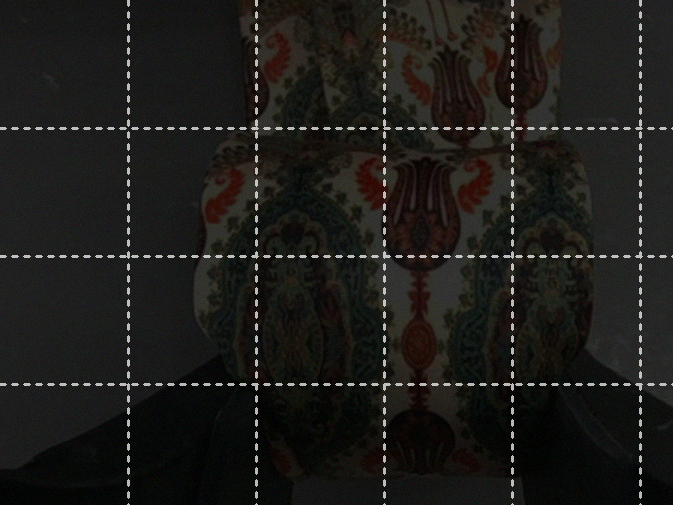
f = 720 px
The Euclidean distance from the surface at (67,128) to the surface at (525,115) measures 3.8 inches.
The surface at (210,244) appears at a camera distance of 4.0 inches.
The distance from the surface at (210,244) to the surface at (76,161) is 2.7 inches.
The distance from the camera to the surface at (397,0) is 5.4 inches.
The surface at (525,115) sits 5.5 inches from the camera.
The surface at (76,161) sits 6.2 inches from the camera.
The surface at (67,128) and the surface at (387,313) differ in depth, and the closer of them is the surface at (387,313).
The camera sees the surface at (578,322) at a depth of 3.9 inches.
